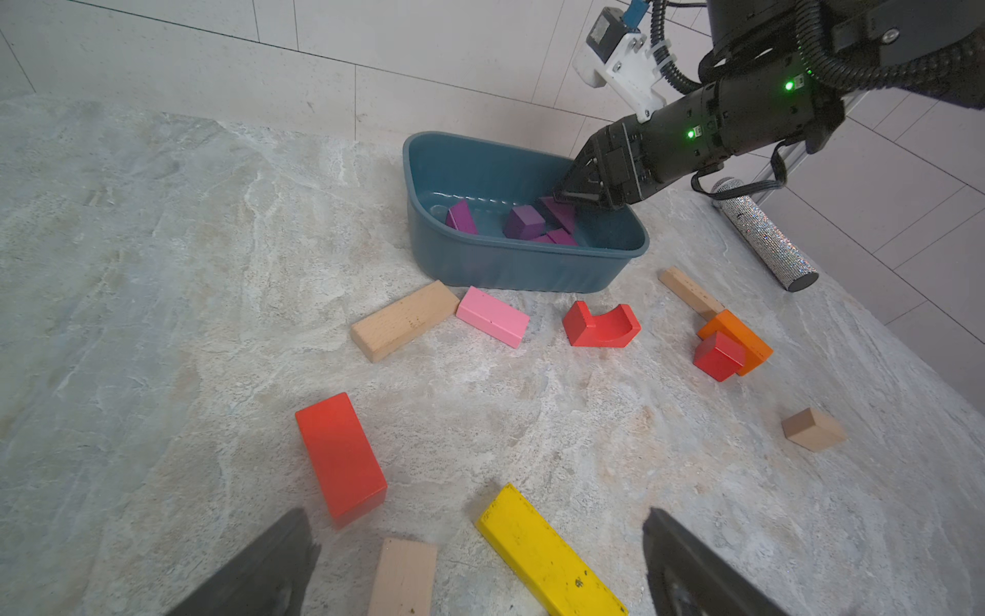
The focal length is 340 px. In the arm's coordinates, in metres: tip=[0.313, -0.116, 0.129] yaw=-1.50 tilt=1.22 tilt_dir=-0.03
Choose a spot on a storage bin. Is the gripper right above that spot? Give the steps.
Storage bin: pixel (507, 262)
Going straight down, the gripper lands at: (425, 574)
Offset right in the image ≈ 0.048 m
Offset up in the image ≈ 0.222 m
Image right, in the arm's axes = (cos(yaw), sin(yaw)) = (cos(-1.50), sin(-1.50)) = (0.071, -0.997)
Image up, in the arm's axes = (-sin(yaw), cos(yaw)) = (0.997, 0.071)
Move = offset right * image right + offset up * image up = 0.048 * (0.071, -0.997) + 0.222 * (0.997, 0.071) = (0.225, -0.032) m
Goal = tip + move = (0.313, -0.116) + (0.225, -0.032) = (0.538, -0.148) m
Distance to move = sqrt(0.225^2 + (-0.032)^2) = 0.227 m
Lined up (within 0.02 m)? 0.227 >= 0.02, so no
